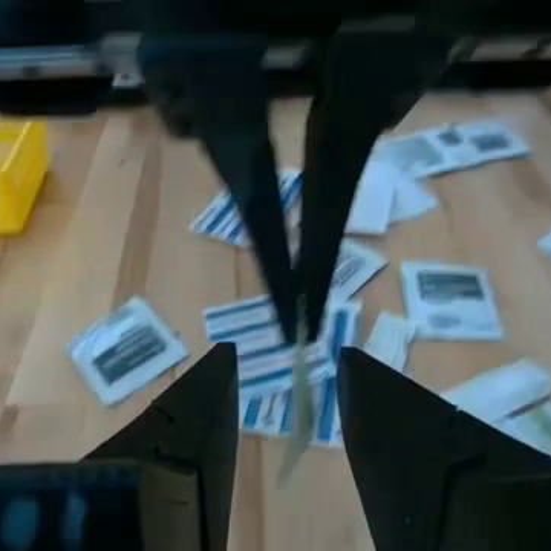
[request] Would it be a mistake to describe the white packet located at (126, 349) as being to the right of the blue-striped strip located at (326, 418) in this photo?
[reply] Yes.
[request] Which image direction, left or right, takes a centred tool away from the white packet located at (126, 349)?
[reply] Right.
